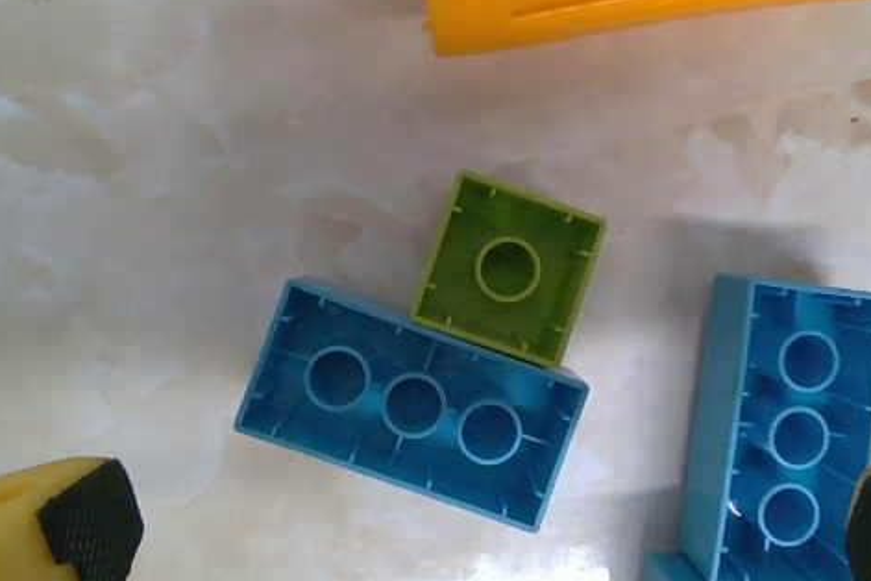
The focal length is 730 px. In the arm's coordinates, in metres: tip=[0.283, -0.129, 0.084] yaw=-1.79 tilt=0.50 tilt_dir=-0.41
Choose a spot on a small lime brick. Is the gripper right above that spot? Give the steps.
Small lime brick: pixel (509, 269)
Where the gripper would land: (461, 411)
Error right in the picture ≈ 0.010 m
Error up in the picture ≈ 0.030 m
Picture right, in the arm's axes = (cos(yaw), sin(yaw)) = (cos(-1.79), sin(-1.79)) = (-0.217, -0.976)
Picture up, in the arm's axes = (-sin(yaw), cos(yaw)) = (0.976, -0.217)
Move = error right · picture right + error up · picture up = 0.010 · (-0.217, -0.976) + 0.030 · (0.976, -0.217) = (0.027, -0.016) m
New position = tip + move = (0.283, -0.129) + (0.027, -0.016) = (0.310, -0.145) m
Distance to move = √(0.027² + (-0.016)²) = 0.031 m
Lined up (within 0.02 m)? 0.031 ≥ 0.02, so no
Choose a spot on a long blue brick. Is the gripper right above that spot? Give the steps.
Long blue brick: pixel (413, 404)
Where the gripper would land: (461, 411)
Error right in the picture ≈ -0.010 m
Error up in the picture ≈ 0.002 m
Picture right, in the arm's axes = (cos(yaw), sin(yaw)) = (cos(-1.79), sin(-1.79)) = (-0.217, -0.976)
Picture up, in the arm's axes = (-sin(yaw), cos(yaw)) = (0.976, -0.217)
Move = error right · picture right + error up · picture up = -0.010 · (-0.217, -0.976) + 0.002 · (0.976, -0.217) = (0.004, 0.009) m
New position = tip + move = (0.283, -0.129) + (0.004, 0.009) = (0.287, -0.120) m
Distance to move = √(0.004² + 0.009²) = 0.010 m
Lined up (within 0.02 m)? 0.010 < 0.02, so yes
